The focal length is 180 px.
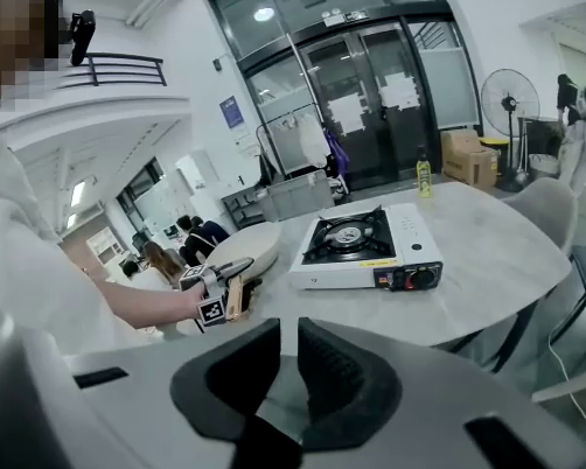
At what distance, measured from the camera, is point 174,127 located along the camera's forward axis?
8.698ft

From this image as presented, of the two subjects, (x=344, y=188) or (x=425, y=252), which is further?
(x=344, y=188)

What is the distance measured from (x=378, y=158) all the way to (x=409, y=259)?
276.3 cm

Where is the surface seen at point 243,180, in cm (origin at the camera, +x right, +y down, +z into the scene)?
(-85.0, -93.5, 290.2)

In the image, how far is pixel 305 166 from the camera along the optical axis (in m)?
2.83

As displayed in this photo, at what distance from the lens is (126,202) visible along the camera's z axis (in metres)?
4.15

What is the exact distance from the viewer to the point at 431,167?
91.67 inches

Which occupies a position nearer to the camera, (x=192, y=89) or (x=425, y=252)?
(x=425, y=252)

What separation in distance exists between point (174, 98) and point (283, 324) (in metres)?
3.56

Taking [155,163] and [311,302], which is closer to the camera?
[311,302]

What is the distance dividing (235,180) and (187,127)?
135.8 cm

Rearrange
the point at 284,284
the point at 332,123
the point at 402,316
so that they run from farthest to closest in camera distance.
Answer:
the point at 332,123, the point at 284,284, the point at 402,316

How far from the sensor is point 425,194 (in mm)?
599

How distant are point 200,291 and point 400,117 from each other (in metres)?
3.12

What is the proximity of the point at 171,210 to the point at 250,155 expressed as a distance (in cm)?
207.0

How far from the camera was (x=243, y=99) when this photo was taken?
221.8 centimetres

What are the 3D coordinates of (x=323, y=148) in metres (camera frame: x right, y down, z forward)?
(0.423, -1.166, 2.250)

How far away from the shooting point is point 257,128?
8.001ft

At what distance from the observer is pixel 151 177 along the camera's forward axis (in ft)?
12.08

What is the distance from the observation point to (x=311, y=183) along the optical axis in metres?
2.23

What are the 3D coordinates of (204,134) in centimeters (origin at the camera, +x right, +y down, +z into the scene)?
(-151.4, -172.9, 262.4)

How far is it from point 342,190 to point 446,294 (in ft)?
7.66

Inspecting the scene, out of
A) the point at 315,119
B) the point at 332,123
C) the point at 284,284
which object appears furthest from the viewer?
the point at 332,123
